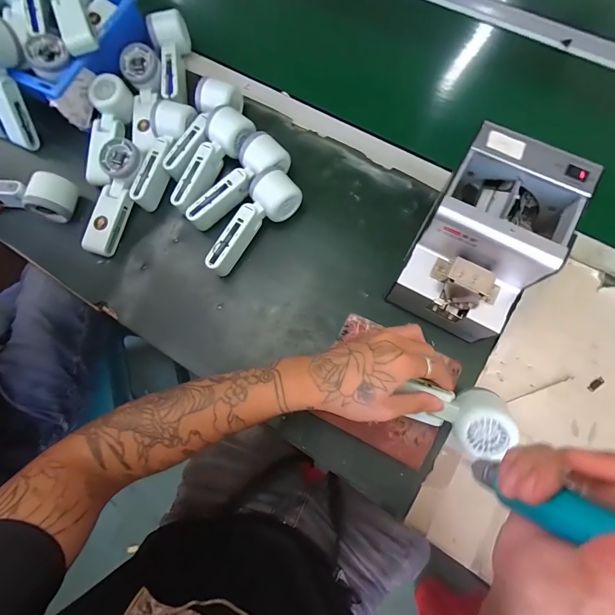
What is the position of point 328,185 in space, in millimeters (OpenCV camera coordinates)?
(32, -186, 506)

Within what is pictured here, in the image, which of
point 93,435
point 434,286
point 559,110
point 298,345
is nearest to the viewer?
point 93,435

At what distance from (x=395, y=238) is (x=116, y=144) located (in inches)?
16.97

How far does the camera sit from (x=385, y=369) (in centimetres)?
30.3

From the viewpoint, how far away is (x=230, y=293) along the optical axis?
47.8 cm

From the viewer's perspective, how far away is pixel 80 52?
495mm

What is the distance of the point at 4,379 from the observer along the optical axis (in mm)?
579

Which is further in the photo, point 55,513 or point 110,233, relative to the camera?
point 110,233

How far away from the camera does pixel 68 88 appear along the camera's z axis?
497mm

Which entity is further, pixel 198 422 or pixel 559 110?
pixel 559 110

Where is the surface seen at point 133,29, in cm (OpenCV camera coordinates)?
(-29.1, -46.3, 55.4)

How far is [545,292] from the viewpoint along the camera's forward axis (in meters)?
0.44

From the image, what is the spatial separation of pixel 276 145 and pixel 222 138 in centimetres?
8.4

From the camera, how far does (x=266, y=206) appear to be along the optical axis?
45.6cm

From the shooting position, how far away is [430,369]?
12.49 inches

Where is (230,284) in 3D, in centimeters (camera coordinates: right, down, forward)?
(-11.3, -3.4, 48.6)

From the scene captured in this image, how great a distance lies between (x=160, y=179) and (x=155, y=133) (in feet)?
0.24

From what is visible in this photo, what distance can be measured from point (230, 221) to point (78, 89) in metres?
0.33

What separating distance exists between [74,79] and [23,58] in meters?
0.07

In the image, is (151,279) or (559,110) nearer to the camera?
(151,279)

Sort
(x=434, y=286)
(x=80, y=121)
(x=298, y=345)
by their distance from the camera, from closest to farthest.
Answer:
(x=434, y=286) → (x=298, y=345) → (x=80, y=121)

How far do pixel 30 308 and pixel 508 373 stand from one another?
0.82 m

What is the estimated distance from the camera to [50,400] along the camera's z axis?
2.017ft
